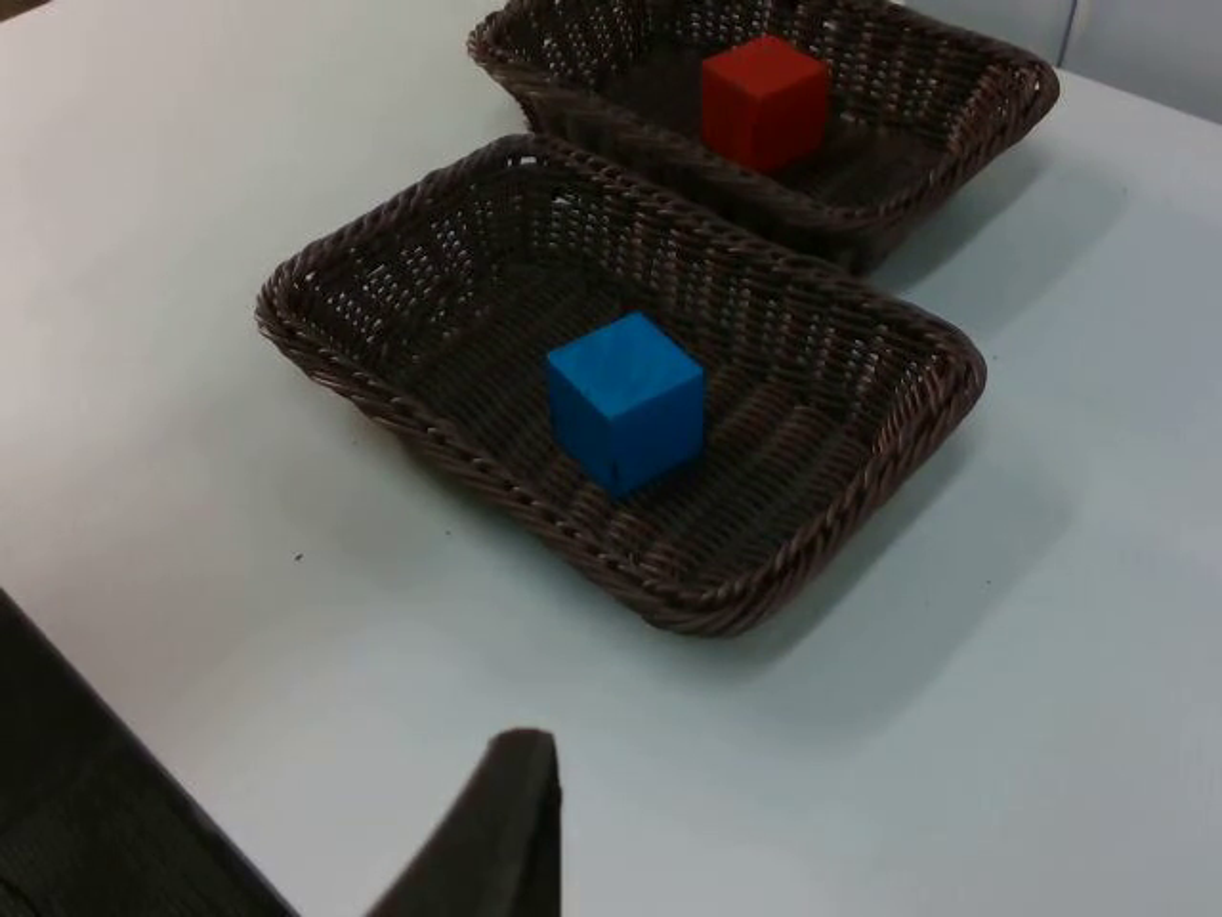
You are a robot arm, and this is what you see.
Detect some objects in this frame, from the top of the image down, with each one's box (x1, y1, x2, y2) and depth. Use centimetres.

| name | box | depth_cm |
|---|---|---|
| brown wicker basket | [468, 0, 1060, 271] | 66.6 |
| red cube | [703, 36, 831, 172] | 61.5 |
| brown wicker basket | [258, 136, 985, 636] | 59.0 |
| blue cube | [548, 313, 705, 499] | 47.3 |

